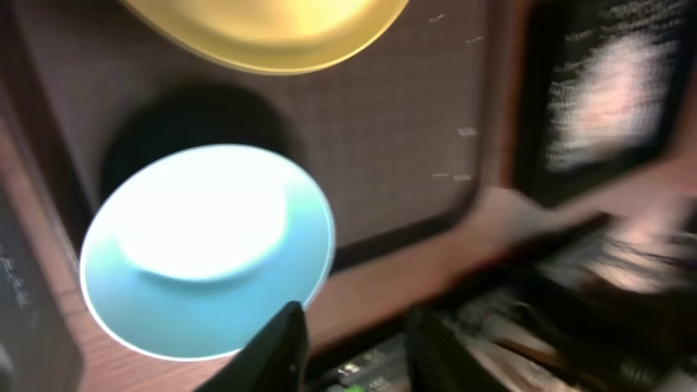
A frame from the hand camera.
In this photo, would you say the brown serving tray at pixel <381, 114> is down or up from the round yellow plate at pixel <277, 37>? Down
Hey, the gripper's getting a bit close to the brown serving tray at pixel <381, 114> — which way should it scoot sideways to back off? Left
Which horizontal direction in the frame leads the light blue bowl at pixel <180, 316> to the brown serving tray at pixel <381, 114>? Right
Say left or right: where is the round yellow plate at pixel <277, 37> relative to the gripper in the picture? Left
